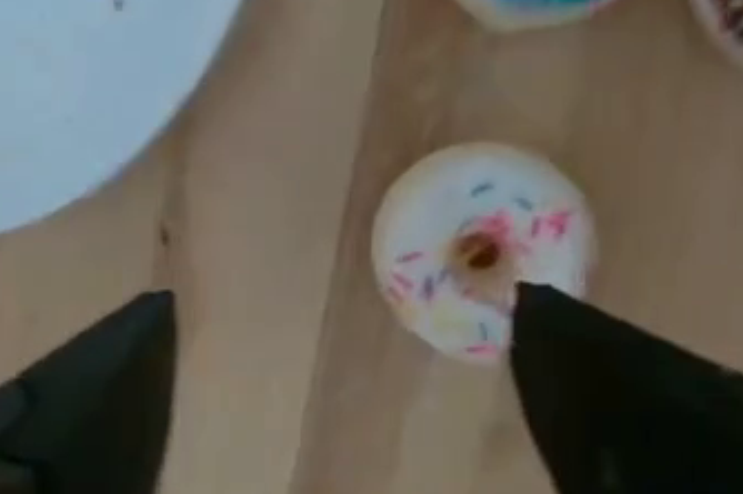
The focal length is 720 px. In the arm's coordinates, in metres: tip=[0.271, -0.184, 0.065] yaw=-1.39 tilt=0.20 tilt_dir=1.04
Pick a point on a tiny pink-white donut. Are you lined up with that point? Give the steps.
Tiny pink-white donut: at (481, 248)
Where the gripper would land: (357, 192)
Error right in the image ≈ 0.030 m
Error up in the image ≈ -0.010 m
Image right, in the arm's axes = (cos(yaw), sin(yaw)) = (cos(-1.39), sin(-1.39)) = (0.180, -0.984)
Image up, in the arm's axes = (-sin(yaw), cos(yaw)) = (0.984, 0.180)
Move = error right * image right + error up * image up = 0.030 * (0.180, -0.984) + (-0.010) * (0.984, 0.180) = (-0.004, -0.031) m
Goal = tip + move = (0.271, -0.184) + (-0.004, -0.031) = (0.267, -0.215) m
Distance to move = sqrt((-0.004)^2 + (-0.031)^2) = 0.031 m
Lined up (within 0.02 m)? 0.031 >= 0.02, so no
